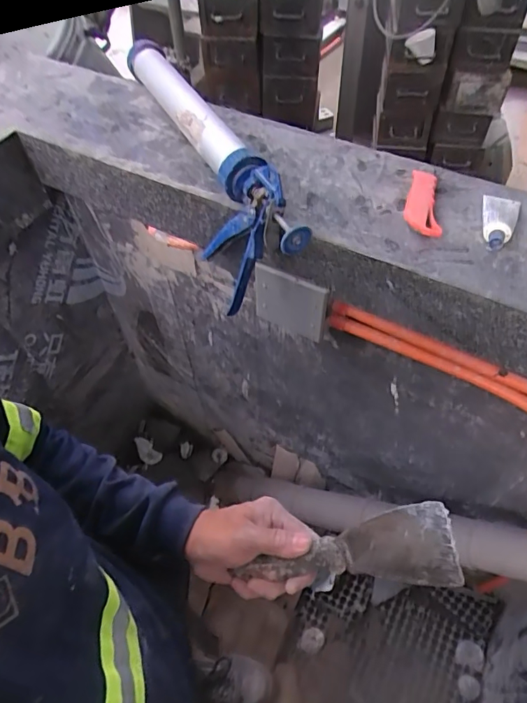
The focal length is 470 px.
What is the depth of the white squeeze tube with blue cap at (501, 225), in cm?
59.5
